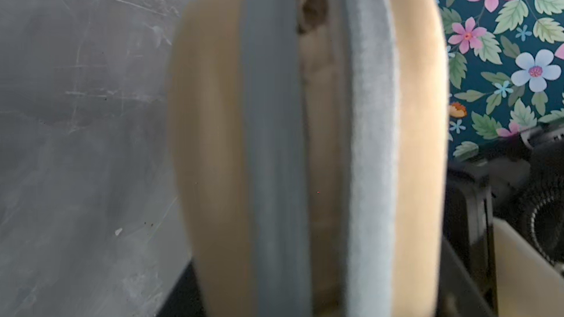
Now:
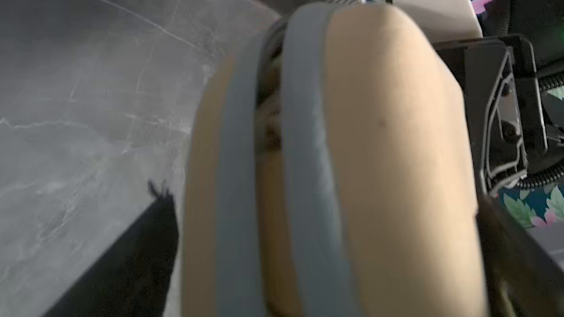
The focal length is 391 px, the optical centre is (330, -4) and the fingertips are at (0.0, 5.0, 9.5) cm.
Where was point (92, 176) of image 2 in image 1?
[35, 164]
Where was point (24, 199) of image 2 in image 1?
out of view
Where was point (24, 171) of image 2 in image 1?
out of view
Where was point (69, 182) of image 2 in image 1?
[6, 175]
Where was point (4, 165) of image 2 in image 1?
out of view
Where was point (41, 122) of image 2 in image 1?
out of view
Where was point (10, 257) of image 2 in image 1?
out of view
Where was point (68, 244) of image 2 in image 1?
[15, 241]
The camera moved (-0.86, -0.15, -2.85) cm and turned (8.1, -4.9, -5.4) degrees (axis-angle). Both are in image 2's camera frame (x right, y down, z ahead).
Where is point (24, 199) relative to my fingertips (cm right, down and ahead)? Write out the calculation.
Match in image 1: out of view, so can't triangulate
Estimated depth ≈ 24.2 cm
Right of the camera ≈ -19.0 cm
Down from the camera ≈ 11.8 cm
From the fingertips = (right, down, depth) - fingertips = (-19.0, 11.8, 24.2) - (0.0, 5.0, 9.5) = (-19.0, 6.8, 14.7) cm
Is that point where the fingertips would close? no
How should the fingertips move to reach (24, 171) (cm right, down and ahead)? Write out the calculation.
Match in image 1: out of view, so can't triangulate
Estimated depth ≈ 24.8 cm
Right of the camera ≈ -19.5 cm
Down from the camera ≈ 10.4 cm
From the fingertips = (right, down, depth) - fingertips = (-19.5, 10.4, 24.8) - (0.0, 5.0, 9.5) = (-19.5, 5.4, 15.3) cm
Is that point where the fingertips would close? no
